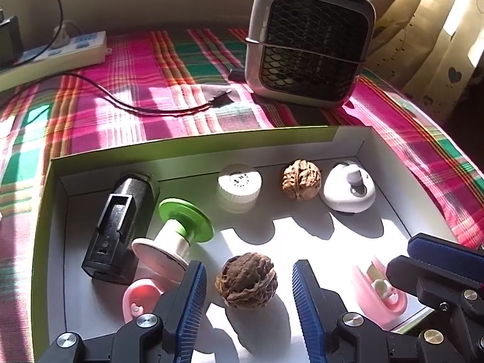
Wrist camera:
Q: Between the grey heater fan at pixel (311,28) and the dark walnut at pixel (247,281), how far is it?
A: about 8.4 inches
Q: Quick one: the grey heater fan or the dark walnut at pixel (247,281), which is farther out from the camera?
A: the grey heater fan
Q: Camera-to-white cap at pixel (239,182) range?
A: about 6.6 inches
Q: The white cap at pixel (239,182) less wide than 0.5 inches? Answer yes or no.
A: no
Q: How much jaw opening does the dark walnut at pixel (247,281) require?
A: about 1.1 inches
